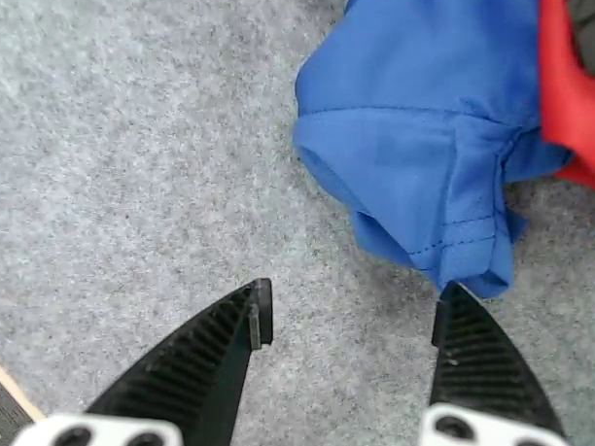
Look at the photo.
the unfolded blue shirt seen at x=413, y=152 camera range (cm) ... 13.0
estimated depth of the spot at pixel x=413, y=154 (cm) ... 13.0
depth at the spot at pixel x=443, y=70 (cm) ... 12.6
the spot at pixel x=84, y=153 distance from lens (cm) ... 17.7
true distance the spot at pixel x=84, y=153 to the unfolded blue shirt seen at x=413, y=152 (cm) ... 12.9
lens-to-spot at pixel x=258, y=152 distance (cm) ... 17.5
